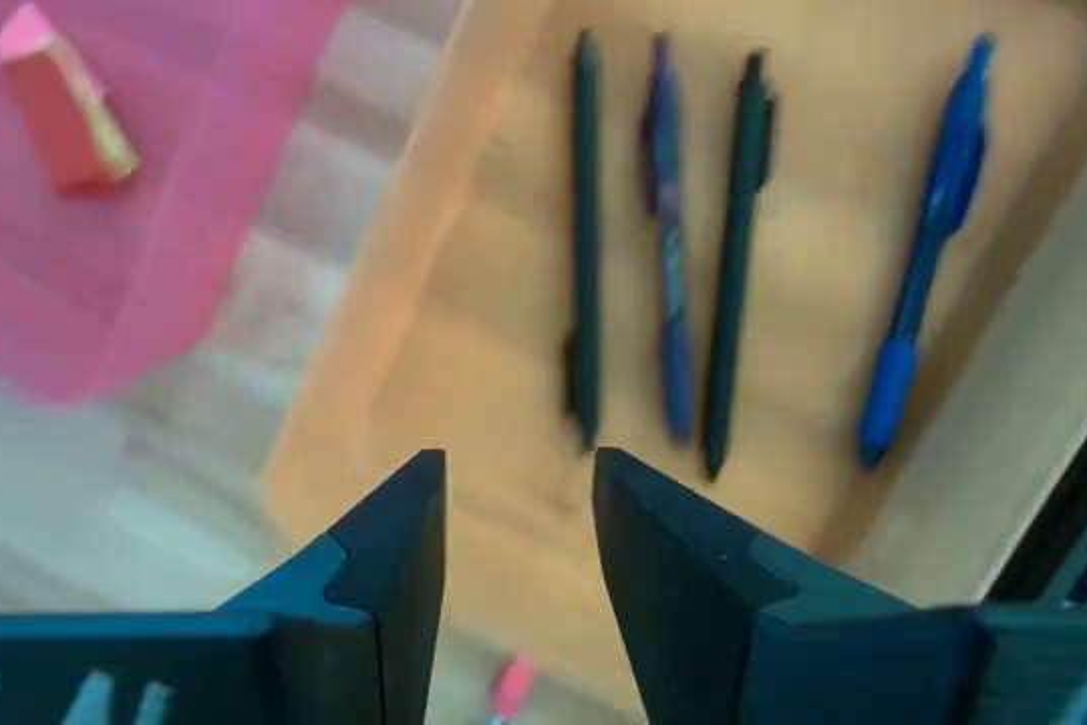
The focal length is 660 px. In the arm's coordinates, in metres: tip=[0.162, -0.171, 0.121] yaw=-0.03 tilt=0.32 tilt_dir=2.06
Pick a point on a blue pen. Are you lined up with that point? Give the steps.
Blue pen: at (961, 143)
Spot straight below the gripper: (554, 386)
Error right in the picture ≈ 0.129 m
Error up in the picture ≈ 0.083 m
Picture right, in the arm's axes = (cos(yaw), sin(yaw)) = (cos(-0.03), sin(-0.03)) = (1.000, -0.030)
Picture up, in the arm's axes = (-sin(yaw), cos(yaw)) = (0.030, 1.000)
Move = error right × picture right + error up × picture up = 0.129 × (1.000, -0.030) + 0.083 × (0.030, 1.000) = (0.131, 0.079) m
Goal = tip + move = (0.162, -0.171) + (0.131, 0.079) = (0.293, -0.092) m
Distance to move = √(0.131² + 0.079²) = 0.153 m
Lined up (within 0.02 m)? 0.153 ≥ 0.02, so no
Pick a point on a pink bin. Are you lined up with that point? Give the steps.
Pink bin: at (65, 288)
Spot straight below the gripper: (554, 386)
Error right in the picture ≈ -0.196 m
Error up in the picture ≈ 0.036 m
Picture right, in the arm's axes = (cos(yaw), sin(yaw)) = (cos(-0.03), sin(-0.03)) = (1.000, -0.030)
Picture up, in the arm's axes = (-sin(yaw), cos(yaw)) = (0.030, 1.000)
Move = error right × picture right + error up × picture up = -0.196 × (1.000, -0.030) + 0.036 × (0.030, 1.000) = (-0.195, 0.042) m
Goal = tip + move = (0.162, -0.171) + (-0.195, 0.042) = (-0.033, -0.129) m
Distance to move = √((-0.195)² + 0.042²) = 0.199 m
Lined up (within 0.02 m)? 0.199 ≥ 0.02, so no
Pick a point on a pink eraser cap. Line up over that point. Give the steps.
Pink eraser cap: at (518, 675)
Spot straight below the gripper: (554, 386)
Error right in the picture ≈ -0.013 m
Error up in the picture ≈ -0.115 m
Picture right, in the arm's axes = (cos(yaw), sin(yaw)) = (cos(-0.03), sin(-0.03)) = (1.000, -0.030)
Picture up, in the arm's axes = (-sin(yaw), cos(yaw)) = (0.030, 1.000)
Move = error right × picture right + error up × picture up = -0.013 × (1.000, -0.030) + (-0.115) × (0.030, 1.000) = (-0.016, -0.115) m
Goal = tip + move = (0.162, -0.171) + (-0.016, -0.115) = (0.146, -0.286) m
Distance to move = √((-0.016)² + (-0.115)²) = 0.116 m
Lined up to begin with (within 0.02 m)? 0.116 ≥ 0.02, so no
